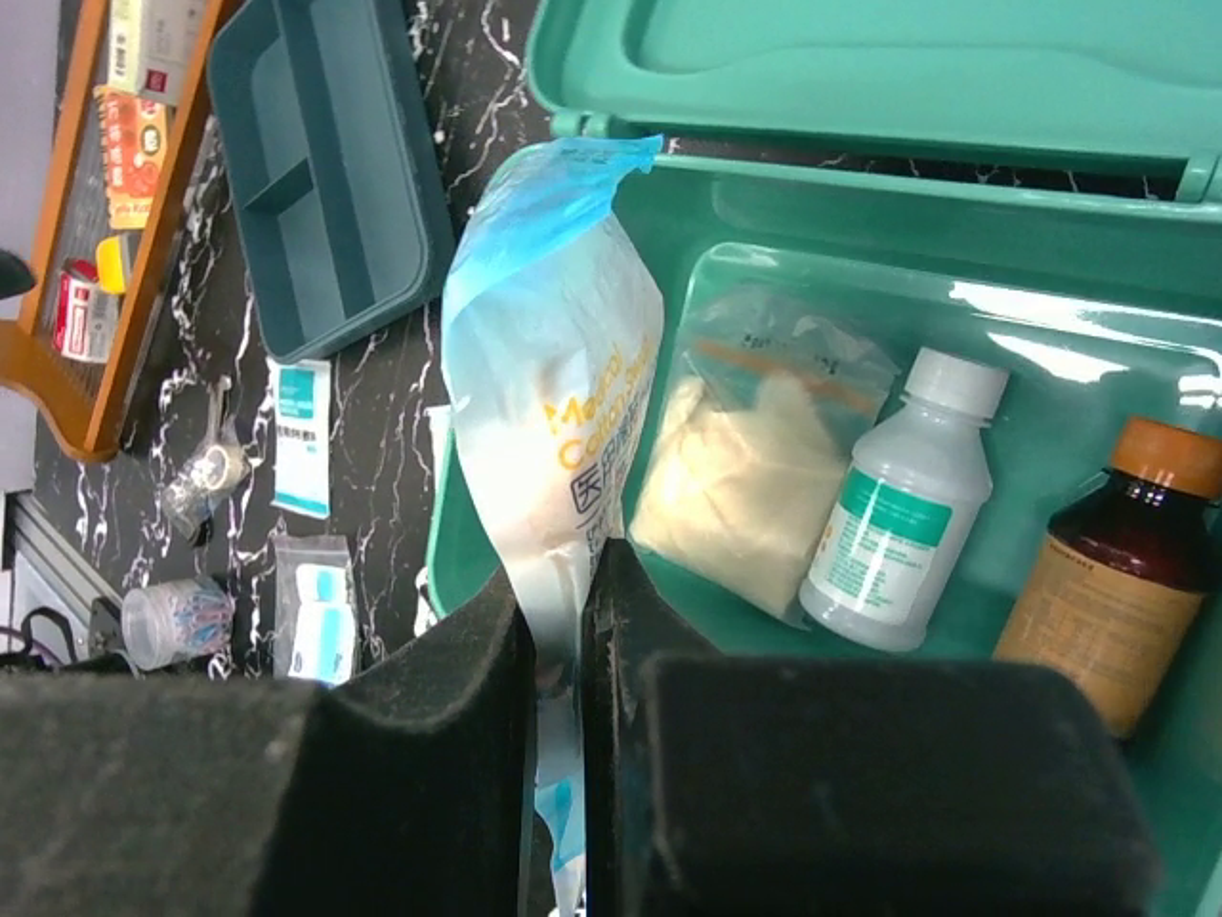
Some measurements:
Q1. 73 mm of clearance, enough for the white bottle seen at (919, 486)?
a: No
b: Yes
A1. b

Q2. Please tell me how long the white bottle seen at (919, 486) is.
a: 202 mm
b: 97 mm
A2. b

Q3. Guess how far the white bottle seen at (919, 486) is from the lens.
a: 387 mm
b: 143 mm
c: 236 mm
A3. c

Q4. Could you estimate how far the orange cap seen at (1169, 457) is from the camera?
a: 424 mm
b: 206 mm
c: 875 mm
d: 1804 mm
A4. b

